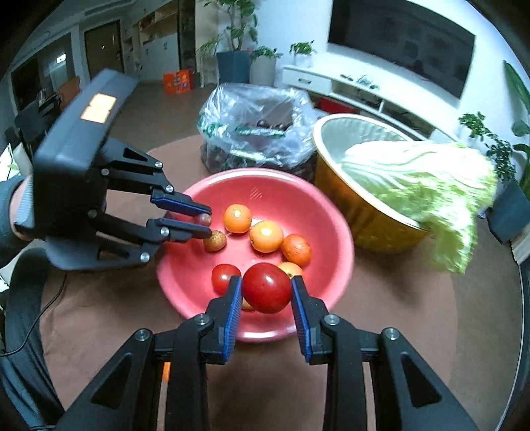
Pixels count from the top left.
Query: Express the location of the cabbage relative to the camera as a 3D vector in metres, with the axes being x right, y down, z forward.
Result: (0.152, -0.042, 0.163)
